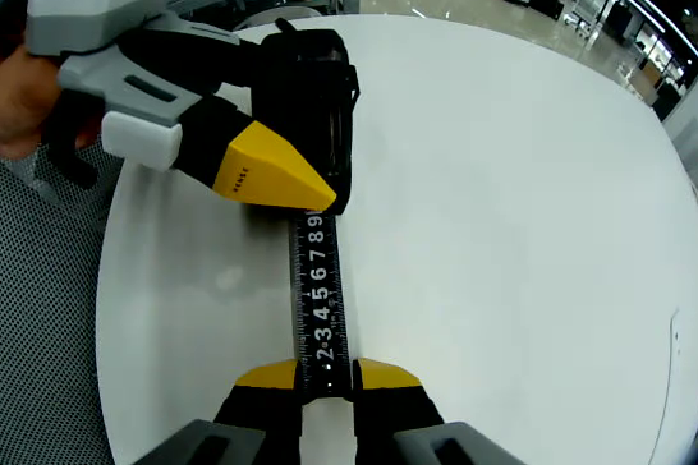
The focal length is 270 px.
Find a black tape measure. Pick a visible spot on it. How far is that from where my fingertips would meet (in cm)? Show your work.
Where the fingertips would meet: pixel (339, 356), depth: about 12.5 cm
Black tape measure: pixel (320, 331), depth: about 11.5 cm
Ahead = object depth - fingertip depth = 11.5 - 12.5 = -1.0 cm
Right of the fingertips: about -0.9 cm
Down from the fingertips: about -1.8 cm
Distance = sqrt(ahead^2 + right^2 + down^2) = sqrt((-1.0)^2 + (-0.9)^2 + (-1.8)^2) = 2.2 cm
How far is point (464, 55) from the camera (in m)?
0.226
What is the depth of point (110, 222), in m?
0.165
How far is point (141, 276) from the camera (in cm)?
14.8
